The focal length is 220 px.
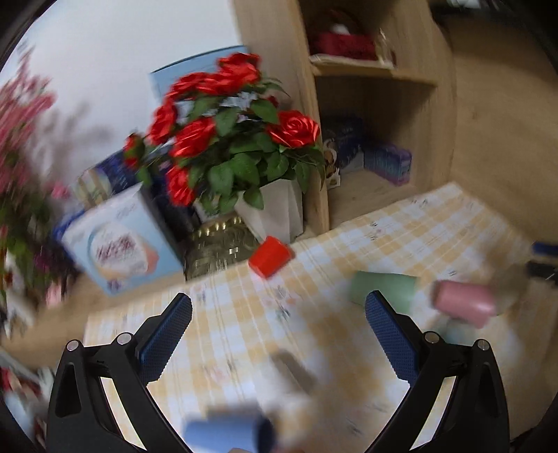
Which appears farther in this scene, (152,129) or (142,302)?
(142,302)

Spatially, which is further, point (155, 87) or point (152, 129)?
point (155, 87)

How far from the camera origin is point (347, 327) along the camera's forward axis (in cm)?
30.2

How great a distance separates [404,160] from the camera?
58.0cm

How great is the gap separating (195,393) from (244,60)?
1.773ft

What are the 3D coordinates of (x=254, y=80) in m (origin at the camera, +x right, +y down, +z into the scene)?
(-0.028, -0.182, 0.212)

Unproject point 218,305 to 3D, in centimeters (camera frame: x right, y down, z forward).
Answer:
(-11.2, 14.0, 37.8)

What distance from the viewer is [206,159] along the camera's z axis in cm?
28.5

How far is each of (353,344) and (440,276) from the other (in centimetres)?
22.3

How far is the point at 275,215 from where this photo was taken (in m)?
0.431

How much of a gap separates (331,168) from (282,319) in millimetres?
484

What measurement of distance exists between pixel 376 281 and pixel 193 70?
0.639 metres

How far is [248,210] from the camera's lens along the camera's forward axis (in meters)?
0.422

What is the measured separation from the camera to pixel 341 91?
2.082 feet

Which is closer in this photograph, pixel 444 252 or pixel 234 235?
pixel 444 252

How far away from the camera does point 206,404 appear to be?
229 mm

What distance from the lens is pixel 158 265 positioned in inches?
18.86
